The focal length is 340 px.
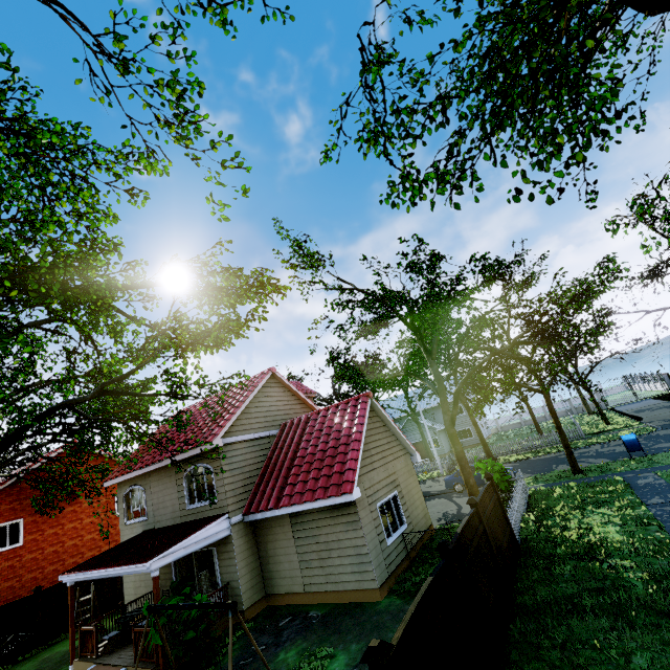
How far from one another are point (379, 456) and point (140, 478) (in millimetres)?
11630

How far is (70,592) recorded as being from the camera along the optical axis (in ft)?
41.7

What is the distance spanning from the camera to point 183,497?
14398mm

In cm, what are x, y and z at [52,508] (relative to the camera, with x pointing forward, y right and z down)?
(2027, -1707, 1048)

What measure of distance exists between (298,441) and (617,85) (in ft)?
47.3

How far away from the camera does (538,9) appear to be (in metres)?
4.12

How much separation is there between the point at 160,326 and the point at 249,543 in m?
9.99

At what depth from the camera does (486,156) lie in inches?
169

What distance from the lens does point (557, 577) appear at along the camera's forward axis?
356 inches

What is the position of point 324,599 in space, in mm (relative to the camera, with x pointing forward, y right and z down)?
(11570, -380, 9130)

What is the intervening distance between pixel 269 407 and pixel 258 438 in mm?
1813

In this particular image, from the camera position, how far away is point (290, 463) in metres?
14.1

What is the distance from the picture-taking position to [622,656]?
19.8 ft

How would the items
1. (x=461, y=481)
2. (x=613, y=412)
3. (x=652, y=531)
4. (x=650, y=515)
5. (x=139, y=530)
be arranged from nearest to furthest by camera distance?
(x=652, y=531), (x=650, y=515), (x=139, y=530), (x=461, y=481), (x=613, y=412)

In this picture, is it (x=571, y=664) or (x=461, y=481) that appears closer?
(x=571, y=664)

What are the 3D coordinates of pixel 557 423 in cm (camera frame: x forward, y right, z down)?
(1919, 1274, 507)

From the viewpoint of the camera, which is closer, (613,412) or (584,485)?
(584,485)

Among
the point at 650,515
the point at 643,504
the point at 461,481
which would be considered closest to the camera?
the point at 650,515

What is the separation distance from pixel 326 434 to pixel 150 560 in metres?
7.09

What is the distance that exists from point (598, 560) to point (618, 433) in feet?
74.8

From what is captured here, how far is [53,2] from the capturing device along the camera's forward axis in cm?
859

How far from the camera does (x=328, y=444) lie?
1369 cm

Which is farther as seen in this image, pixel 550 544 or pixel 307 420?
pixel 307 420
